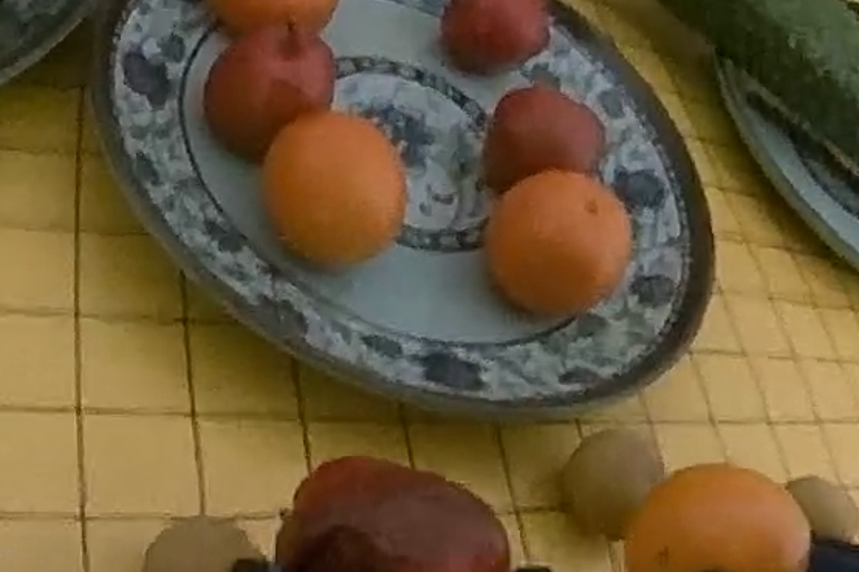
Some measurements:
For a two-finger grasp, how wide is the red fruit near x=270, y=78? Roughly is fine. 3 cm.
Looking at this photo, what's the depth of the red fruit near x=270, y=78? Roughly is fine. 21 cm.
If I drew a straight line from the fruit plate near x=417, y=330 to the red fruit near x=270, y=78, how long would it be? Roughly is fine. 7 cm.
depth from camera for the fruit plate near x=417, y=330
Roughly is fine. 22 cm.
